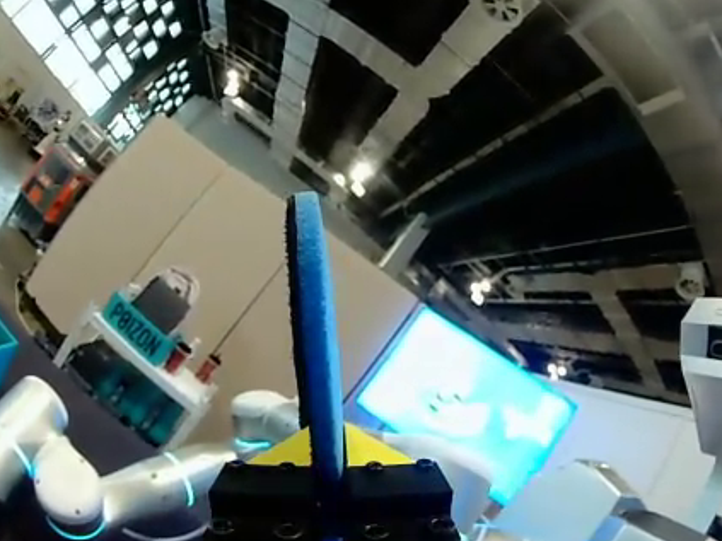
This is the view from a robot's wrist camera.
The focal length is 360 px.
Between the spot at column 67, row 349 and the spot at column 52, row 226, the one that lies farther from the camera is the spot at column 52, row 226.
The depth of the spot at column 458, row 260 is 7.5 meters.
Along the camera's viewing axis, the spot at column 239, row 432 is 0.6 meters out.
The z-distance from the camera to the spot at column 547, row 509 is 0.4 meters.
